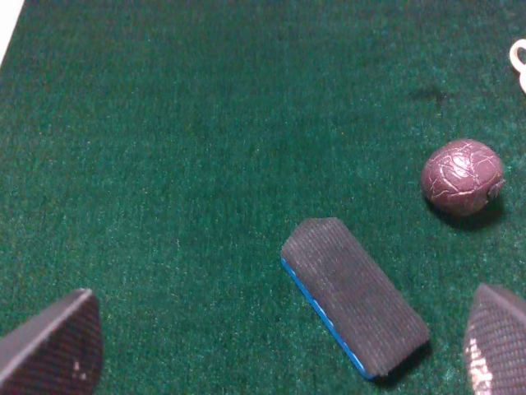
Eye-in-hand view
The distance from the ball @ (463, 176) to the block @ (352, 296) is 12.7 centimeters.
In reality, the ball @ (463, 176) is 5.9 centimeters wide.
The estimated depth of the ball @ (463, 176) from the camera is 37.7 centimeters.
The block @ (352, 296) sits 34.2 centimeters from the camera.
